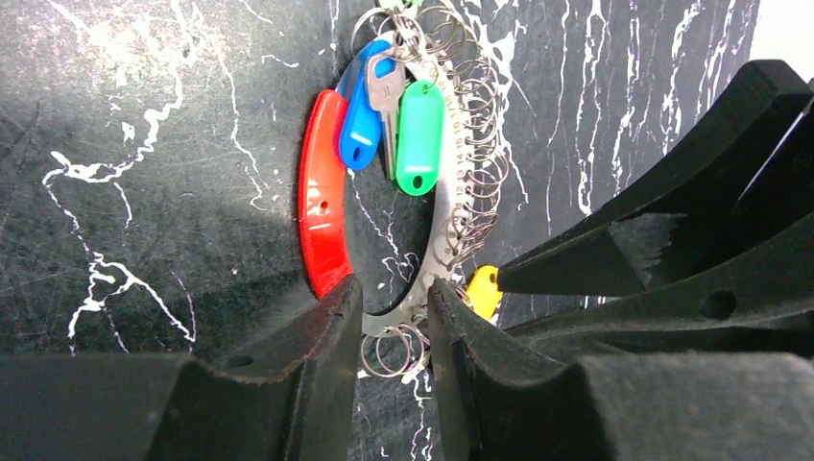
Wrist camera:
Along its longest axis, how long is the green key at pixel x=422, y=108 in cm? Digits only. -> 4.8
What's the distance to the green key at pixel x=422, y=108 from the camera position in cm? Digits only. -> 17.3
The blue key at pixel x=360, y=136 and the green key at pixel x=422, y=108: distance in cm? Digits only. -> 3.3
